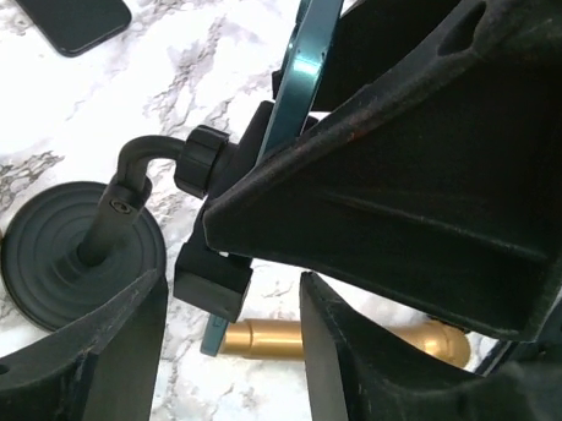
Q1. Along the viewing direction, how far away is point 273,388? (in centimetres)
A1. roughly 38.5 centimetres

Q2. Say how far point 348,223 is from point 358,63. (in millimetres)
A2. roughly 81 millimetres

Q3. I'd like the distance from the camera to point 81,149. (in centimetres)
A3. roughly 35.6 centimetres

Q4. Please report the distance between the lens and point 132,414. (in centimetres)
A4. roughly 10.4 centimetres

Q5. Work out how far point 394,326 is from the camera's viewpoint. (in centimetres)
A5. roughly 45.6 centimetres

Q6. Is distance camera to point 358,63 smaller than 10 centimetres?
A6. nope

